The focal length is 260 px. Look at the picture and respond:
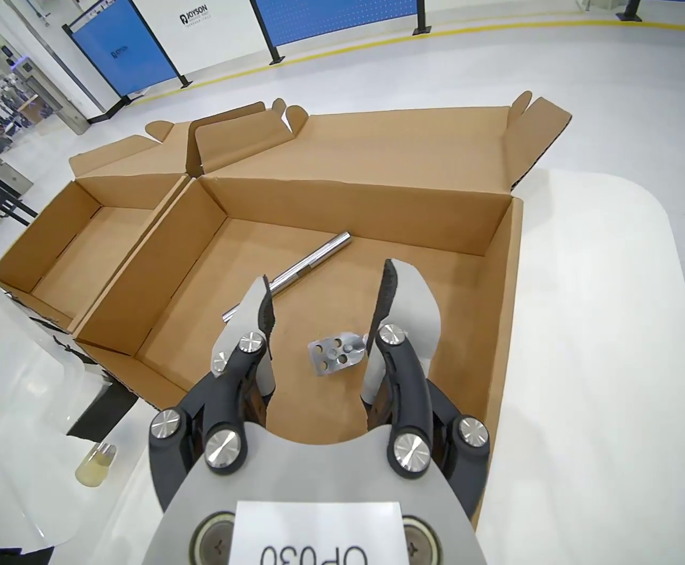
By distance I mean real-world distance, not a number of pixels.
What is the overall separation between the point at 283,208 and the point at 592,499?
1.100 ft

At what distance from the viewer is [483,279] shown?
7.95 inches

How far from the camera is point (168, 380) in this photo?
0.815 ft

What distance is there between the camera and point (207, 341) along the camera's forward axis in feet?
0.865

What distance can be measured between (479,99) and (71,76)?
3.422 meters

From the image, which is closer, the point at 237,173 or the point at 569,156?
the point at 237,173

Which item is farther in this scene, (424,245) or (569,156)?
(569,156)

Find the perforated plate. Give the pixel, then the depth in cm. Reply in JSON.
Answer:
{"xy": [335, 353], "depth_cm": 19.6}

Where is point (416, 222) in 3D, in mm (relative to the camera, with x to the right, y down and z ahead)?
(73, -43, 228)

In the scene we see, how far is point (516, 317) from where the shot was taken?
19.3 cm

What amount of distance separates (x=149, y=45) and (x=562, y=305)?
11.264 feet

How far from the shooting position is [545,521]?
0.132 meters

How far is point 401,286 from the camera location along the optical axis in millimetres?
101

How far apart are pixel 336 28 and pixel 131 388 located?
2.751 metres

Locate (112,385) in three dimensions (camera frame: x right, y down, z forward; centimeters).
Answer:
(-16.2, 8.4, 18.3)

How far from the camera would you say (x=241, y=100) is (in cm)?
206.6

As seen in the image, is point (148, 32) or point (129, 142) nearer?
point (129, 142)

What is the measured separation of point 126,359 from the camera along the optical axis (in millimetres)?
250
